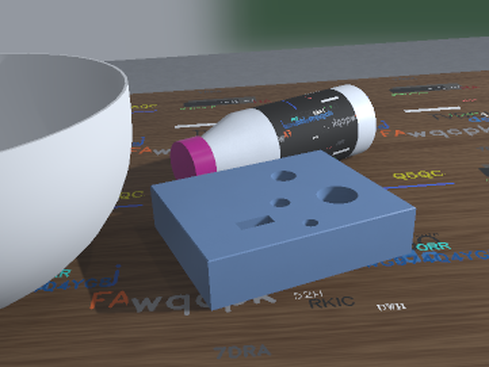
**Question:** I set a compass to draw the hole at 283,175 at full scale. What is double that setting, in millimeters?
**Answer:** 13

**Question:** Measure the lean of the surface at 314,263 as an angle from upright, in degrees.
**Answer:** 0

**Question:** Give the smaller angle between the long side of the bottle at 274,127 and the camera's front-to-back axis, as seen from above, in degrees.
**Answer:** 56

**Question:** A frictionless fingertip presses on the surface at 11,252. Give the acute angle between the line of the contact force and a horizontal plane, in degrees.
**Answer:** 20

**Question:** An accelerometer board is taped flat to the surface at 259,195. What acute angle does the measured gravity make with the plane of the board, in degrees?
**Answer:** 90

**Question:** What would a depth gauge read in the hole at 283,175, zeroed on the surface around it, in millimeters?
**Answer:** 5

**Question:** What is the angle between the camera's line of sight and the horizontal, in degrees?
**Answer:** 24

